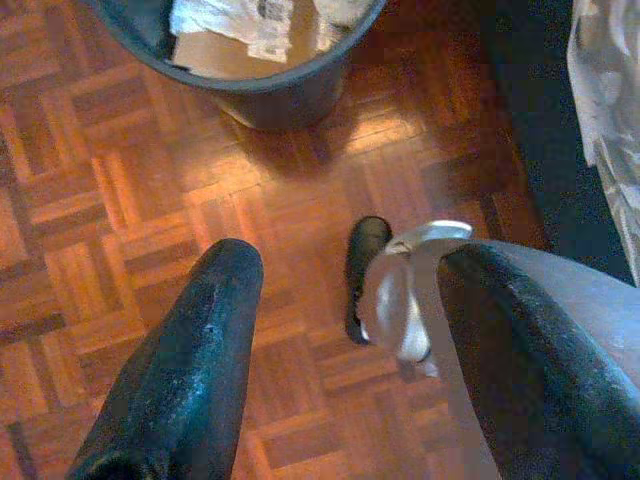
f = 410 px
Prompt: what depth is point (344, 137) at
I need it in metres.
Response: about 0.642 metres

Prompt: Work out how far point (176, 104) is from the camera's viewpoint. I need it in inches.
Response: about 25.4 inches

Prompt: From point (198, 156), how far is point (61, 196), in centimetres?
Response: about 23.3 centimetres

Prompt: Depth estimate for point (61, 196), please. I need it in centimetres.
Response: about 65.4 centimetres

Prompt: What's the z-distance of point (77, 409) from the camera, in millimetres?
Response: about 659 millimetres

